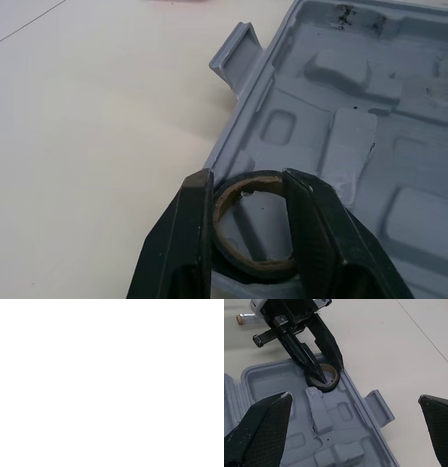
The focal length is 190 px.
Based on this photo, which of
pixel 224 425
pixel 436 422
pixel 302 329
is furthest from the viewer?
pixel 302 329

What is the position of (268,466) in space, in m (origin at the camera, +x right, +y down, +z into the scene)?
(-0.025, 0.031, 0.070)

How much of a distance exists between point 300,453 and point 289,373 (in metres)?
0.099

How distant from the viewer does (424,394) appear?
0.270 metres

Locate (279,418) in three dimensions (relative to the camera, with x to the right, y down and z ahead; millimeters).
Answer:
(-25, 16, 83)

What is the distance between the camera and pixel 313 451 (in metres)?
0.188

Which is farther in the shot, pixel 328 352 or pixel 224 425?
pixel 328 352

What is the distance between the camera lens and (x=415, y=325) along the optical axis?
0.368 metres

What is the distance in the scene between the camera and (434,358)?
1.061 ft

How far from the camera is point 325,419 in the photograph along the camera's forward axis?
0.661ft

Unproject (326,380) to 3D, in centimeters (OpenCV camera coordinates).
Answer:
(-1.2, -0.3, 23.4)

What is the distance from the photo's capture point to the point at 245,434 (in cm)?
6.3

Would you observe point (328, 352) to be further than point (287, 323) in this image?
Yes

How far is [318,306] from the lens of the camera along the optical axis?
228 mm

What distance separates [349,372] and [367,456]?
0.116 metres

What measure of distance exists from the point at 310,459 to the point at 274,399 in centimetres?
12.0

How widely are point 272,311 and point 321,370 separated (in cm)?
8.1

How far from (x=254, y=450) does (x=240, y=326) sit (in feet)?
0.857

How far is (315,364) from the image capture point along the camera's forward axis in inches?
8.44

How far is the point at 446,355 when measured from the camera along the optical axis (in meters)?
0.333

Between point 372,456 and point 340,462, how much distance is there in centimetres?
3.7

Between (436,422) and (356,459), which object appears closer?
(436,422)

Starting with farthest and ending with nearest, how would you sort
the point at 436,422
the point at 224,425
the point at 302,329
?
the point at 302,329 → the point at 224,425 → the point at 436,422
